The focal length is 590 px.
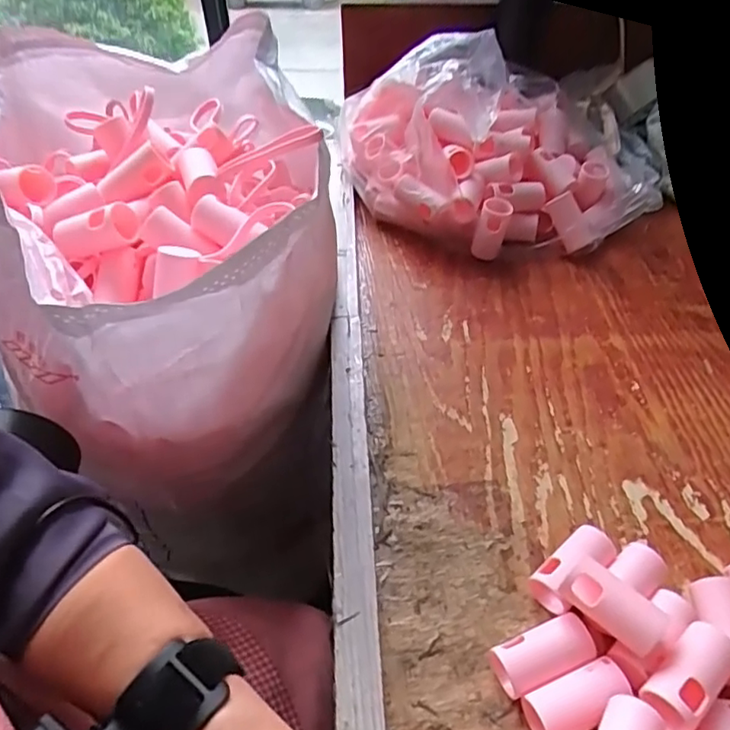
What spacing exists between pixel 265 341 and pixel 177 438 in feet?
0.344

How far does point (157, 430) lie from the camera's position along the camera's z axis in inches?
17.82

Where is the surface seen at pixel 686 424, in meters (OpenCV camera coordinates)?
(0.285, 0.053, 0.527)

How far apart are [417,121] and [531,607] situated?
503 millimetres

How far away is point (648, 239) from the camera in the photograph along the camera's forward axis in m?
0.709

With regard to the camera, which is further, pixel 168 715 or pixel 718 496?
pixel 718 496

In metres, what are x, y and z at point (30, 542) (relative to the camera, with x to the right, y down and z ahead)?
(-0.152, 0.081, 0.271)

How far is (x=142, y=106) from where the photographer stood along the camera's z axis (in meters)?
0.539

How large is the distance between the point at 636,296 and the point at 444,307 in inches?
8.25

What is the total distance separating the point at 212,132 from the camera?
0.529m

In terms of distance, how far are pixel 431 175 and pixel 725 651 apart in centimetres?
51.1

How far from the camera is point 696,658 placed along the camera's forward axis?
35.5 centimetres

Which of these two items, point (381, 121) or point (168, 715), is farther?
point (381, 121)

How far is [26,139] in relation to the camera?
57.7 cm

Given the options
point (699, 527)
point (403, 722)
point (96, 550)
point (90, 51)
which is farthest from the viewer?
point (90, 51)

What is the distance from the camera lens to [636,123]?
2.595ft

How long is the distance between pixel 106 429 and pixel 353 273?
0.305m

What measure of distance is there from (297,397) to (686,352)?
1.242 ft

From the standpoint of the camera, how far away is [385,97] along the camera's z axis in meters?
0.680

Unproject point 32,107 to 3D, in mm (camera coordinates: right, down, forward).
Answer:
(-334, -258, 597)

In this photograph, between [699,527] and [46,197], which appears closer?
[699,527]

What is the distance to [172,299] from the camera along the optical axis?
36.5 cm

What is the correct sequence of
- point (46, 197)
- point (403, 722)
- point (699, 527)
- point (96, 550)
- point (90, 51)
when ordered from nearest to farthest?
point (96, 550) → point (403, 722) → point (699, 527) → point (46, 197) → point (90, 51)
